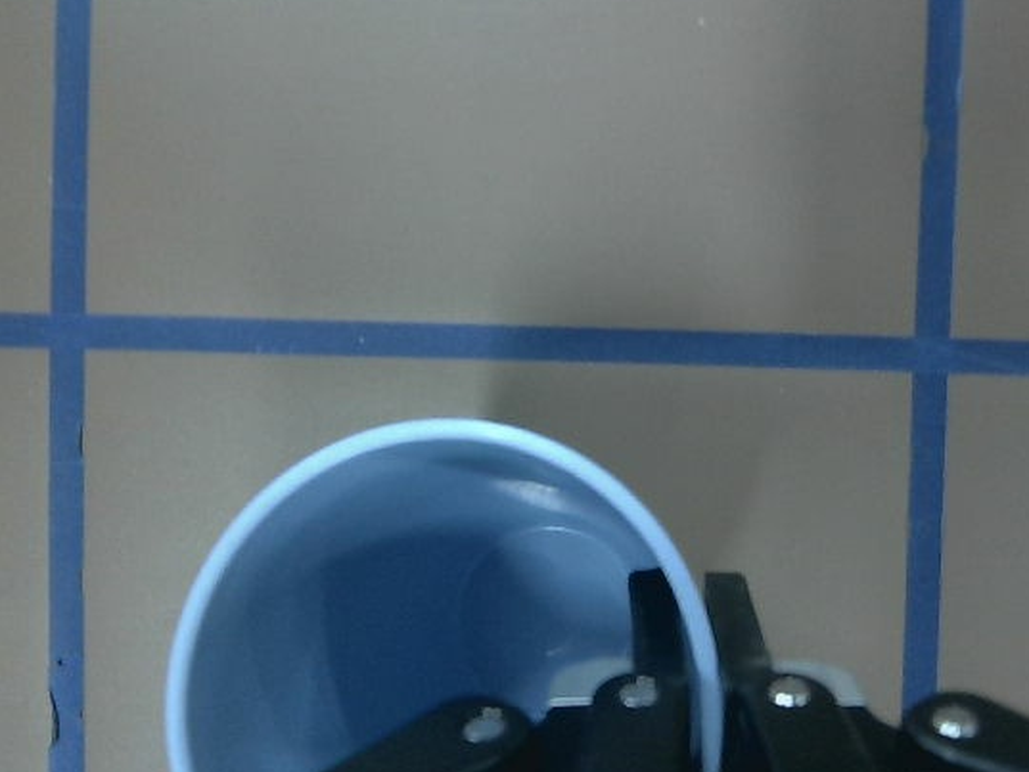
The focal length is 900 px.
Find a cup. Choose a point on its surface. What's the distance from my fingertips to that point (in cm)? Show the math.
Where the fingertips would meet: pixel (691, 629), depth ~ 15.9 cm
Cup: pixel (434, 560), depth ~ 20.7 cm
Forward = object depth - fingertip depth = 20.7 - 15.9 = 4.8 cm
Right of the fingertips ~ -5.6 cm
Down from the fingertips ~ -0.4 cm
Total distance = sqrt(forward**2 + right**2 + down**2) = sqrt(4.8**2 + (-5.6)**2 + (-0.4)**2) = 7.4 cm
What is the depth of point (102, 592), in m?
0.250
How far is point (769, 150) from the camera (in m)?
0.243
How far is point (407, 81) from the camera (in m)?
0.242
